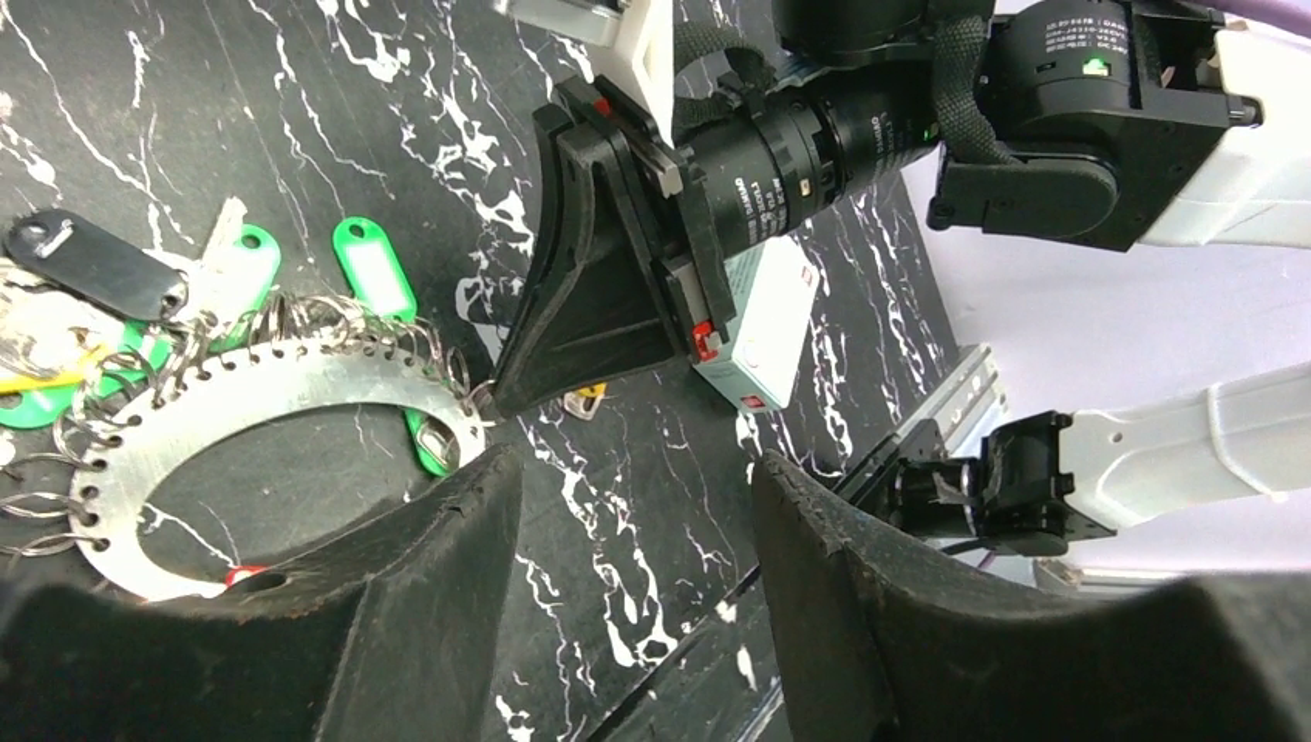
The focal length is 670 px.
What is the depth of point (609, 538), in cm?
33.5
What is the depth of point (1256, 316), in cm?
58.3
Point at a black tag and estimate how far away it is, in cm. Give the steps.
Location: (91, 263)
Edge pixels: (79, 297), (112, 235)
Apparent span = √((112 - 79)² + (297 - 235)²) = 70 px
Physical span ≈ 2.2 cm
Distance from the camera = focal length × physical span / apparent span = 670 × 2.2 / 70 = 21.1 cm
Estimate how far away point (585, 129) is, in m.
0.22
